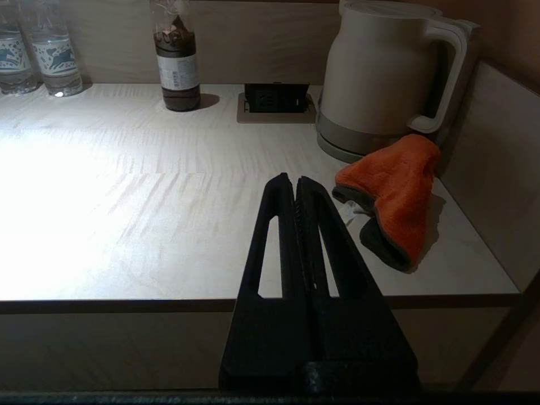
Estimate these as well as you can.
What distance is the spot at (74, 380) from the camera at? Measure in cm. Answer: Estimated at 38.9 centimetres.
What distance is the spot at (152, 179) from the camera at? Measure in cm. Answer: Estimated at 46.2 centimetres.
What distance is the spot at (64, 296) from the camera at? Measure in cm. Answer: Estimated at 31.6 centimetres.
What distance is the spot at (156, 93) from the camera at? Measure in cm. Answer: Estimated at 68.4 centimetres.
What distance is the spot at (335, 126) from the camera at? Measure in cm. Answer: Estimated at 49.0 centimetres.
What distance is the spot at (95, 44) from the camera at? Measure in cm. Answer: Estimated at 67.4 centimetres.
